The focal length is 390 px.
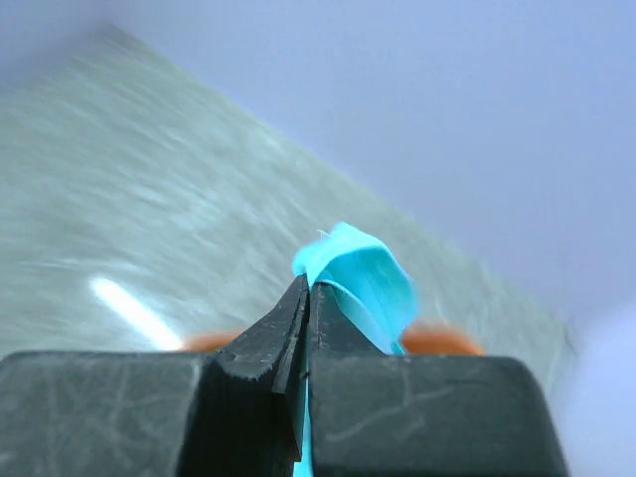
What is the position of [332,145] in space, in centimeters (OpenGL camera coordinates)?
(1.3, 17.8, -76.5)

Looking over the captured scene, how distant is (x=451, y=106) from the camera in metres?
0.57

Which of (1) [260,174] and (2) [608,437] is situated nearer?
(2) [608,437]

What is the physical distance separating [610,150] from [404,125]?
0.28 m

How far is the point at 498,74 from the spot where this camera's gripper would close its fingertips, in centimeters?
48.0

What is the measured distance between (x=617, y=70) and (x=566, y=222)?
0.23 metres

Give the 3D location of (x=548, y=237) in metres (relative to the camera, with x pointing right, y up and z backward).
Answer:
(0.353, -0.001, -0.615)

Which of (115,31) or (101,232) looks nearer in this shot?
(101,232)

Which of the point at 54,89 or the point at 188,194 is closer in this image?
the point at 188,194

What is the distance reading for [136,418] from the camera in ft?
0.10

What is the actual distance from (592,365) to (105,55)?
1130 mm

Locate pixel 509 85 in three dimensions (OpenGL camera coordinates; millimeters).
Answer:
(240, 196, -505)

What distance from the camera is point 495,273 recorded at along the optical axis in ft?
2.37

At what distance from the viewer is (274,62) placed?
713mm

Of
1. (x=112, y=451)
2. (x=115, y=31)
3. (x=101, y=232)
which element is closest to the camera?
(x=112, y=451)

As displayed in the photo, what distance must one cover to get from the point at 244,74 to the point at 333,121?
8.47 inches

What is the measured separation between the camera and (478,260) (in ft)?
2.40

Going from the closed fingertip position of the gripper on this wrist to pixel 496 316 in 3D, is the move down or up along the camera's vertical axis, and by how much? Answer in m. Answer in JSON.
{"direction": "down", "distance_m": 0.121}

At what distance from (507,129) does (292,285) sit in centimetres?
51.8

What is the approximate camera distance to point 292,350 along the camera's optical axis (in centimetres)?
8.1

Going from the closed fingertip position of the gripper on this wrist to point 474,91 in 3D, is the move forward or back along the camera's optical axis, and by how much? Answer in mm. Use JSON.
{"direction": "forward", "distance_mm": 387}

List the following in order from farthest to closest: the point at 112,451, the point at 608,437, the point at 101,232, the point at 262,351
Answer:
the point at 101,232 > the point at 608,437 > the point at 262,351 > the point at 112,451

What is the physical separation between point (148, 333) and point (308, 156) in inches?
17.37

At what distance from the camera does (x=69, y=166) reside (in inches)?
26.99

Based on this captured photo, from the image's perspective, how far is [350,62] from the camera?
0.62m

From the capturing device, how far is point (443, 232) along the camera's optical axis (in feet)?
2.43

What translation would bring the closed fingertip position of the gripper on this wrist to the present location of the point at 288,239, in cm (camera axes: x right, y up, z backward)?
(-5.9, 1.2, -53.5)
